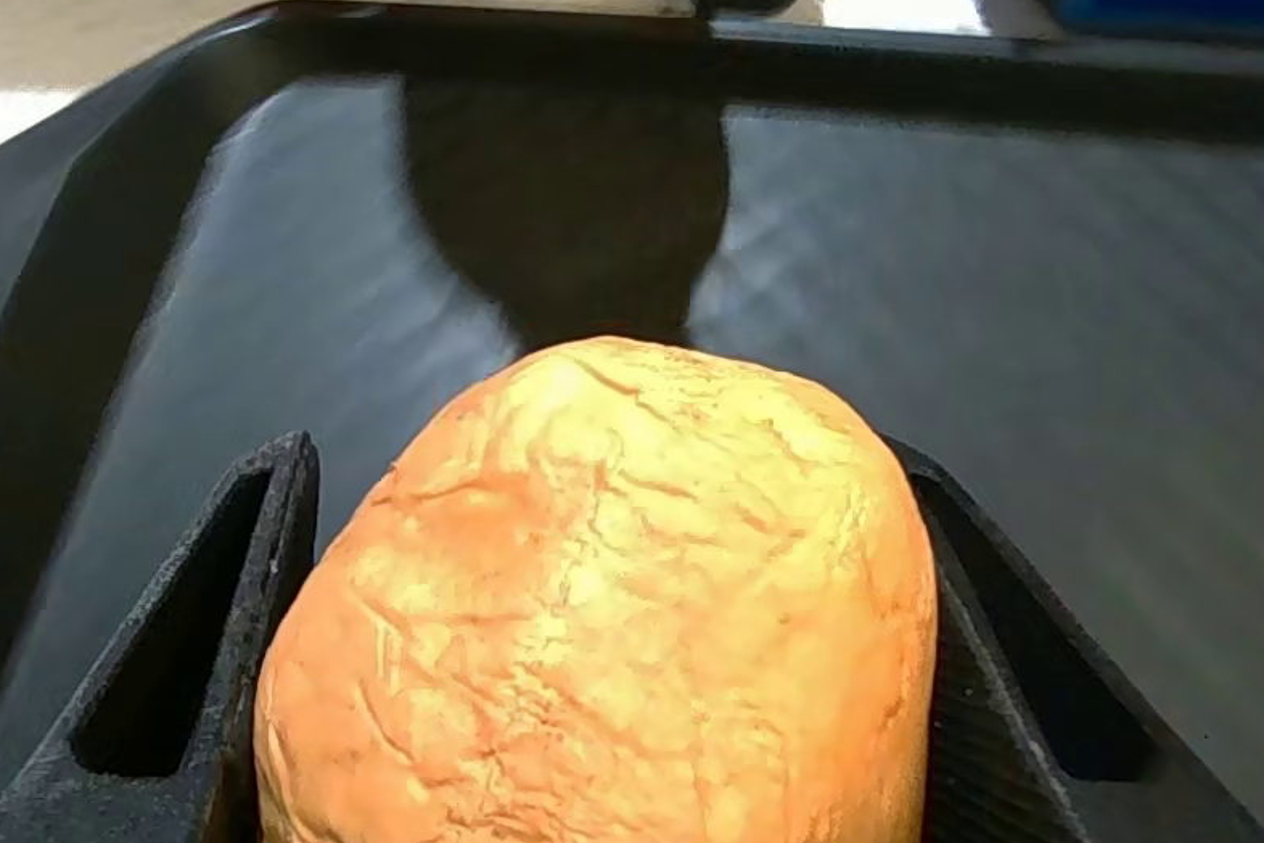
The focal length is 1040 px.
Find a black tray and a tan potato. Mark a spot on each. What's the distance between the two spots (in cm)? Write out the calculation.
Black tray: pixel (1131, 263), depth ≈ 19.5 cm
Tan potato: pixel (594, 689), depth ≈ 7.9 cm
Gap in the image plane ≈ 12.9 cm
Depth gap = 19.5 - 7.9 = 11.6 cm
Distance = sqrt(gap in the image plane^2 + depth gap^2) = sqrt(12.9^2 + 11.6^2) = 17.3 cm
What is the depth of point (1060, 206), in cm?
20.3
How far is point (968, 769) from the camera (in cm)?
9.0
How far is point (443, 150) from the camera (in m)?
0.23
